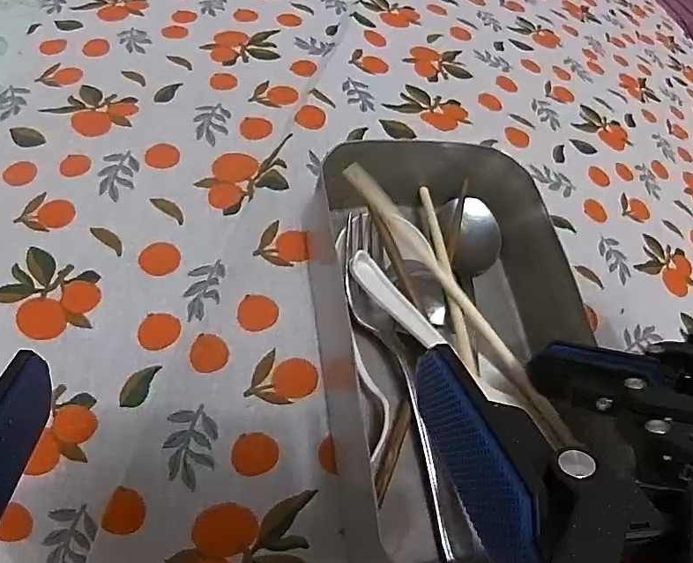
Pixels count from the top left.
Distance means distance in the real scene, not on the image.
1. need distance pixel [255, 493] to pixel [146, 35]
Around 33.7 centimeters.
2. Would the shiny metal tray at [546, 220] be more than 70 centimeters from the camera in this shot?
no
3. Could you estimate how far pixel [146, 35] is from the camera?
I'd say 36.7 centimeters.
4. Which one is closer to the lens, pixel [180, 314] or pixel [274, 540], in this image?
It's pixel [274, 540].
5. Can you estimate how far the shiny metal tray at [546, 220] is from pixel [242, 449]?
It's about 19.1 centimeters.
